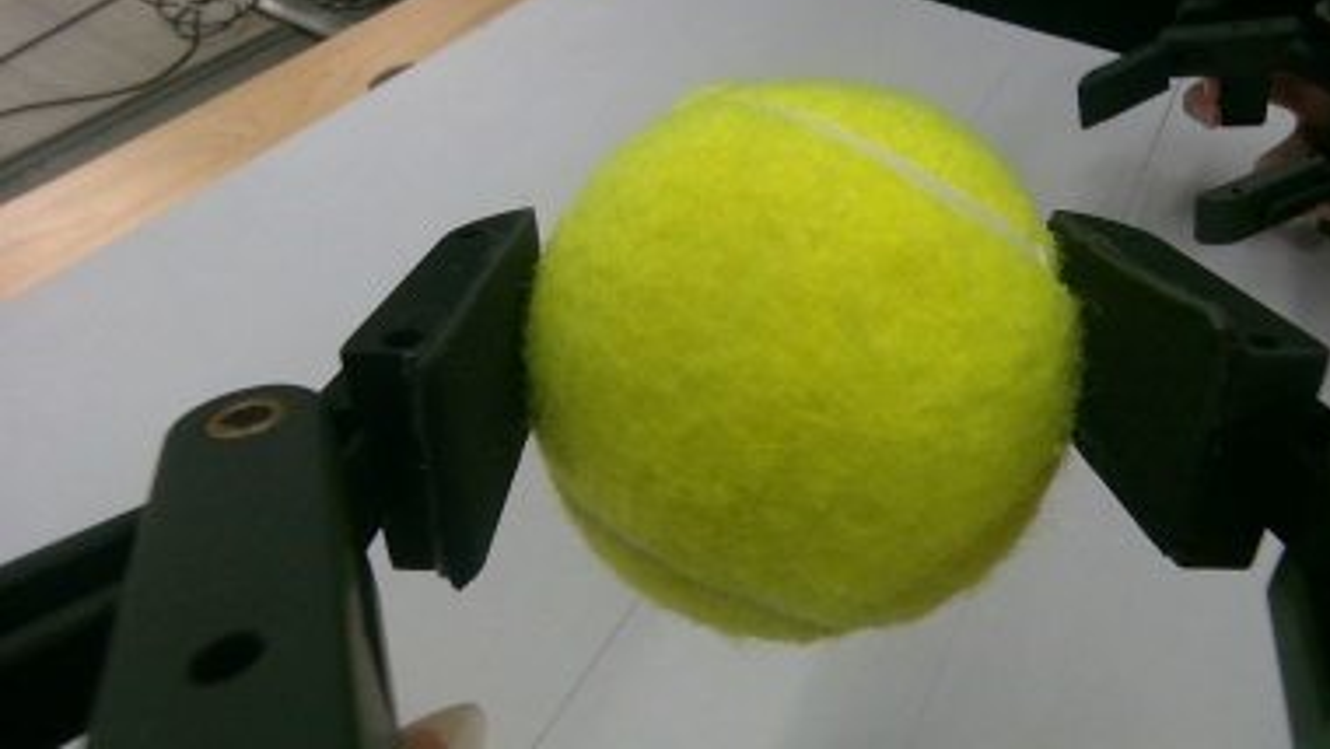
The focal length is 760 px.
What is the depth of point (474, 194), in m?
0.371
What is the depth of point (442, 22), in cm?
52.2
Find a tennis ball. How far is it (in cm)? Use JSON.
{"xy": [799, 330], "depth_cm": 6.3}
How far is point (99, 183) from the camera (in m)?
0.398
